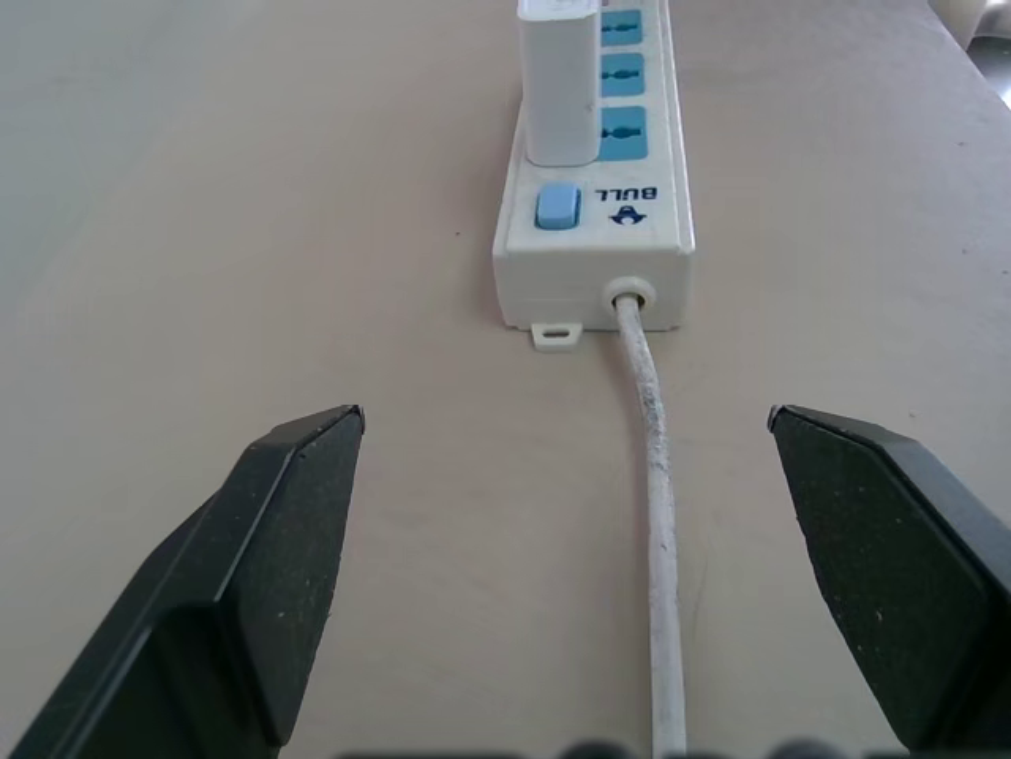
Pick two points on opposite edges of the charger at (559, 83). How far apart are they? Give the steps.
Real size ≈ 2.2 cm
Opposite edges: (523, 83), (599, 83)
Size in the image = 599 - 523 = 76 px
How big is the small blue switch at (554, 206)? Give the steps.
Real size ≈ 1.3 cm
Opposite edges: (536, 206), (580, 206)
Size in the image = 580 - 536 = 44 px
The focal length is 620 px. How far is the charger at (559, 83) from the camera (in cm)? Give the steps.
Depth = focal length * real size / size in the image = 620 * 2.2 / 76 = 17.9 cm
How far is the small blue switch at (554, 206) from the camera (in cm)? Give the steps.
Depth = focal length * real size / size in the image = 620 * 1.3 / 44 = 18.3 cm
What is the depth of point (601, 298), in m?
0.19
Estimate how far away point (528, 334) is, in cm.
20.7
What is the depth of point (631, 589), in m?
0.15
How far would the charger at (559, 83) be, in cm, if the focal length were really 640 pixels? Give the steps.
Depth = focal length * real size / size in the image = 640 * 2.2 / 76 = 18.5 cm
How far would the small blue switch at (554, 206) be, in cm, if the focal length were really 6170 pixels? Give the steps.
Depth = focal length * real size / size in the image = 6170 * 1.3 / 44 = 182.3 cm
